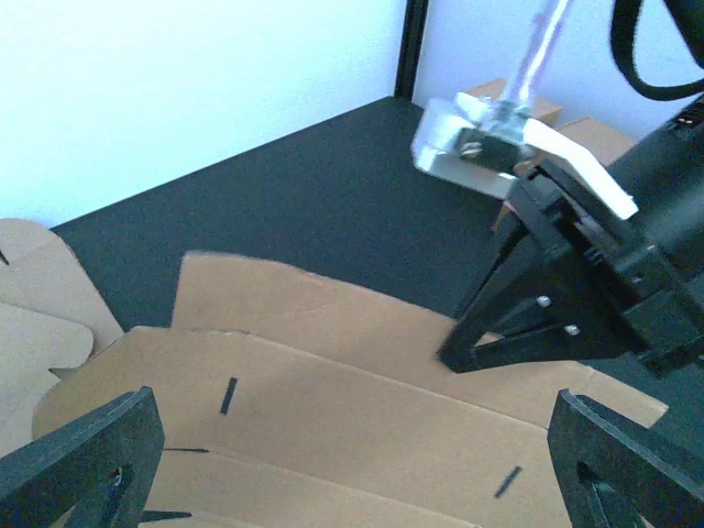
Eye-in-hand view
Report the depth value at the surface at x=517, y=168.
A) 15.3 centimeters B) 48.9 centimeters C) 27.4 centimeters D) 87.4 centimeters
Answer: A
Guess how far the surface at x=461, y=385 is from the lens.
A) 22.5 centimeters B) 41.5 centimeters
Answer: A
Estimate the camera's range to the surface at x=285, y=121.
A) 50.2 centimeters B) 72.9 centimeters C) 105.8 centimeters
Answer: B
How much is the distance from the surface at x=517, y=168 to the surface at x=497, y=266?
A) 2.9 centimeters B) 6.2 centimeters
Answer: B
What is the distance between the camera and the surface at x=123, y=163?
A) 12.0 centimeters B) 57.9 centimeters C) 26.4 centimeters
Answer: B
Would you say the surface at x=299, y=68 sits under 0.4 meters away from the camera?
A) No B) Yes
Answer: A
